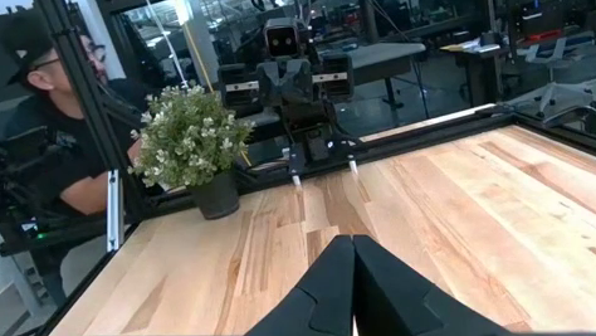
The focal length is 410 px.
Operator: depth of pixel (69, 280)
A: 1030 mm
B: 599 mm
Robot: B
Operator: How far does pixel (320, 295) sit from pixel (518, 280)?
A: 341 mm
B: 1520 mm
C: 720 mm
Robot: A
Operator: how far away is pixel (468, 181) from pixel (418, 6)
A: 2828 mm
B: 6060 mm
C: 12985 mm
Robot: A
